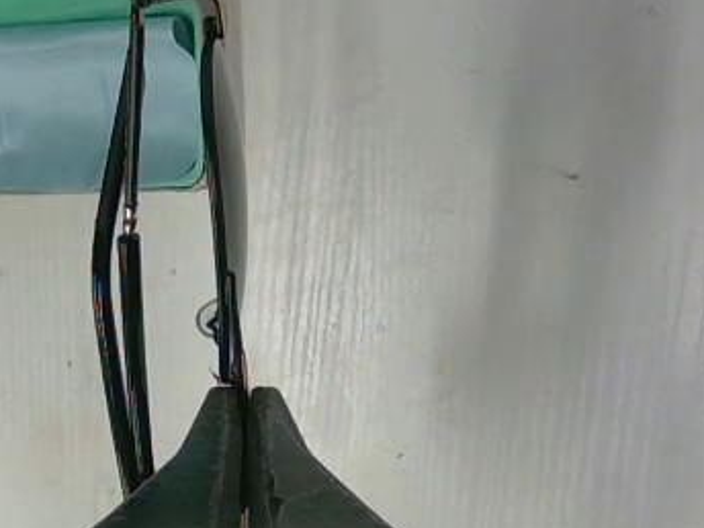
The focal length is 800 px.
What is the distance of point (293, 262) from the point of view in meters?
0.28

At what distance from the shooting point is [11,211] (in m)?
0.32

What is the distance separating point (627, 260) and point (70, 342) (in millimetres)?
213

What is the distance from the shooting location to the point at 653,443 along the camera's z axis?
25.4cm

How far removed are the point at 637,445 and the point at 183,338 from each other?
0.532 feet

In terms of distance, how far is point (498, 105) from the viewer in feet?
0.84

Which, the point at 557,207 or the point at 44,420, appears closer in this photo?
the point at 557,207

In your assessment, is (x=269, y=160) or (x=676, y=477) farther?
(x=269, y=160)

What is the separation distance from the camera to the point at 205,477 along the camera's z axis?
9.5 centimetres

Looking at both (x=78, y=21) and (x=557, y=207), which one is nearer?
(x=557, y=207)

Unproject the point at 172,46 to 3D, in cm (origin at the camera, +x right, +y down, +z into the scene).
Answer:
(-6.3, -7.6, 27.9)

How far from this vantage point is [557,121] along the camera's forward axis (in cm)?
25.3

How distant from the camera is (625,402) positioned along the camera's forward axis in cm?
25.5

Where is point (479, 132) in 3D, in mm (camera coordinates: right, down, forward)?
(39, -41, 260)

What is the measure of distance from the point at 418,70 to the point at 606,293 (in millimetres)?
91

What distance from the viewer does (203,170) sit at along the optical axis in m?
0.29

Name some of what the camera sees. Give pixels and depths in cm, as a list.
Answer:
- open grey case (13,107): 30.7 cm

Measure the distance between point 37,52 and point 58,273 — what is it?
0.285 feet
